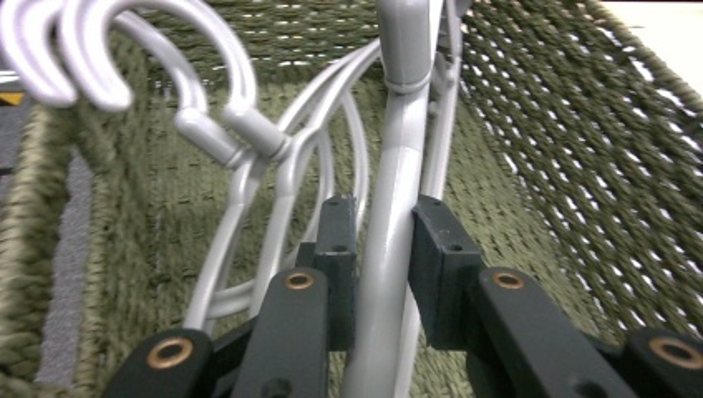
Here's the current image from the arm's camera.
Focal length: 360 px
What distance separates the spot at pixel column 655, row 231 from the camera? Report lengths in centimeters. -> approx. 17.9 cm
Which of the two, the spot at pixel column 567, row 113 or the spot at pixel column 615, row 75, is further from the camera? -> the spot at pixel column 567, row 113
closest to cam between the spot at pixel column 373, row 25 and the spot at pixel column 349, row 189? -> the spot at pixel column 349, row 189
Out of the spot at pixel column 377, row 105 and the spot at pixel column 98, row 307, which one is the farther away? -> the spot at pixel column 377, row 105
Q: distance between the spot at pixel column 655, row 231 and the spot at pixel column 567, row 113? Report lengths in centimeters. -> approx. 8.1 cm
